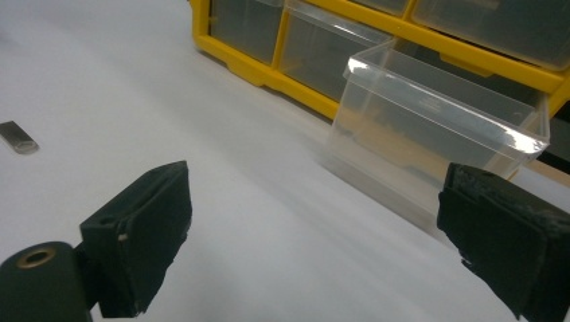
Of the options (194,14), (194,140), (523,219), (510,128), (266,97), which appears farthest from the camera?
(194,14)

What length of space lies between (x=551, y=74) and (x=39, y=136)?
372 mm

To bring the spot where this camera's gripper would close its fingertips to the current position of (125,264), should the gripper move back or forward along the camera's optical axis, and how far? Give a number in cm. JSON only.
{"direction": "back", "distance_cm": 5.5}

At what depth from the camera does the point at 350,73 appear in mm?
190

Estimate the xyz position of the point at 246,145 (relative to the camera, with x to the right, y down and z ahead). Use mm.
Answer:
(-34, -13, 263)

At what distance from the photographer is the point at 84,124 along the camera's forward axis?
0.780ft

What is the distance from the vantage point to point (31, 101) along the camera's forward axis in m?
0.246

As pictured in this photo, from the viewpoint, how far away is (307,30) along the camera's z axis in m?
0.301

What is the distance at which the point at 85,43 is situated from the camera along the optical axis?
0.352 metres

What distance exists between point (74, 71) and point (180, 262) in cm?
25.4

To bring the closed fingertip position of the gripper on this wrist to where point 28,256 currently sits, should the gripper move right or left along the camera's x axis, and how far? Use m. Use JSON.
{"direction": "left", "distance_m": 0.059}

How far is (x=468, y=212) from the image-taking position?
0.246ft

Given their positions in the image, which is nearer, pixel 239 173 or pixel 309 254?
pixel 309 254

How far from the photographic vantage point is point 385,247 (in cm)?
20.5

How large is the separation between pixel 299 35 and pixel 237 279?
0.826 ft

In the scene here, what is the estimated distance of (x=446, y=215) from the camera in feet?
0.273

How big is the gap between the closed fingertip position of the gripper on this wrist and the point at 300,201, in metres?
0.113

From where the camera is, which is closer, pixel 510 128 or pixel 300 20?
pixel 510 128

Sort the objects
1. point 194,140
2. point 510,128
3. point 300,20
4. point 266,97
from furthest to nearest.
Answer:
point 266,97 > point 300,20 > point 194,140 > point 510,128

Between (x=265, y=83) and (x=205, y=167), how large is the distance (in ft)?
0.520

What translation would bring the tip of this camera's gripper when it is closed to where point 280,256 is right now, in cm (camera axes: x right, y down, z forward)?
(-1.1, 5.3, 6.9)

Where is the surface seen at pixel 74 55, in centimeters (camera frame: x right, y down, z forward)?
(-23.4, -11.7, 32.4)

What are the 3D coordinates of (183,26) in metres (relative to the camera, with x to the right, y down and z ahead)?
(-0.165, -0.220, 0.476)

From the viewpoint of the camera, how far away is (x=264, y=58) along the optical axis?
351mm

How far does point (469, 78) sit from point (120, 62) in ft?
1.170

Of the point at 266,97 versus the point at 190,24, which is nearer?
the point at 266,97

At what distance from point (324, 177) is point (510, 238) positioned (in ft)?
0.618
